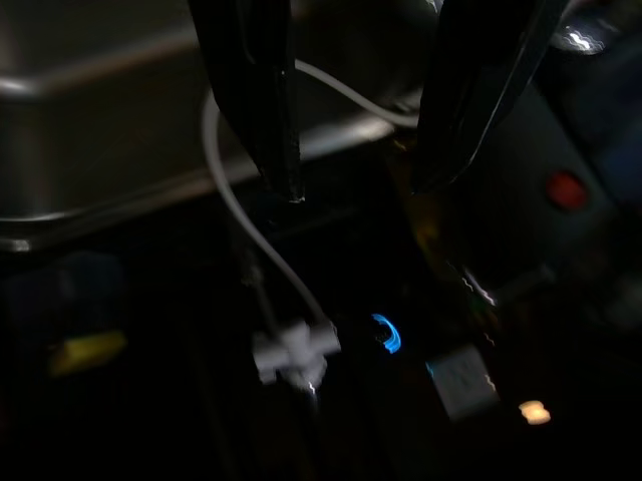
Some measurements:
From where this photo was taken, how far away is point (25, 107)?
About 48.1 cm.
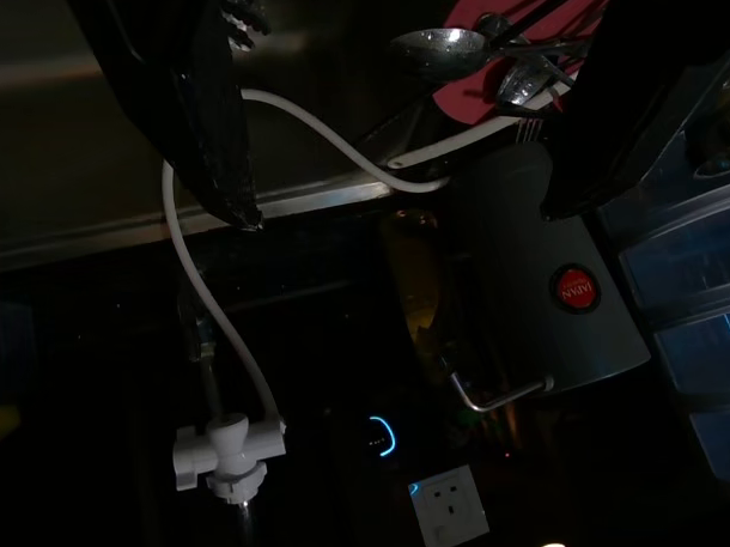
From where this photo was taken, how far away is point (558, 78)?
About 34.8 cm.
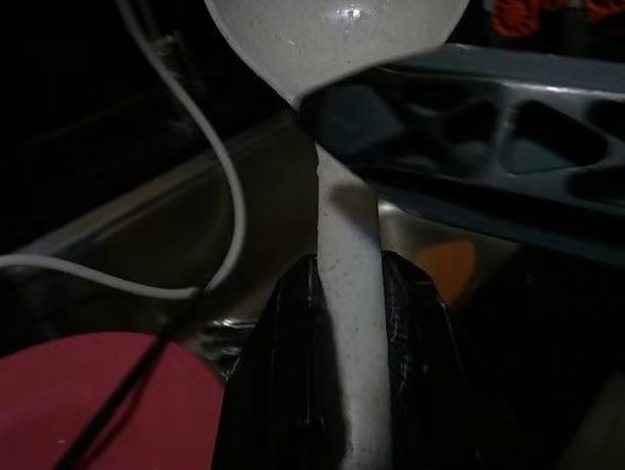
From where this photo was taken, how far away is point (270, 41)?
About 12.7 cm.
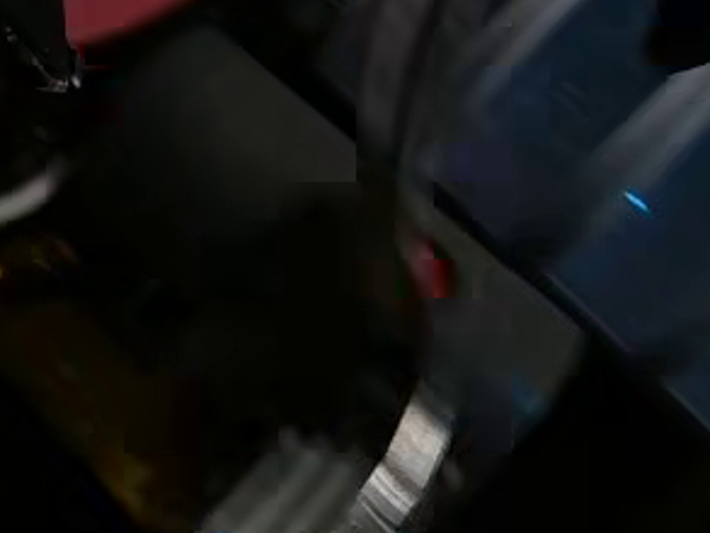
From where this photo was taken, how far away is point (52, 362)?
About 49.9 cm.
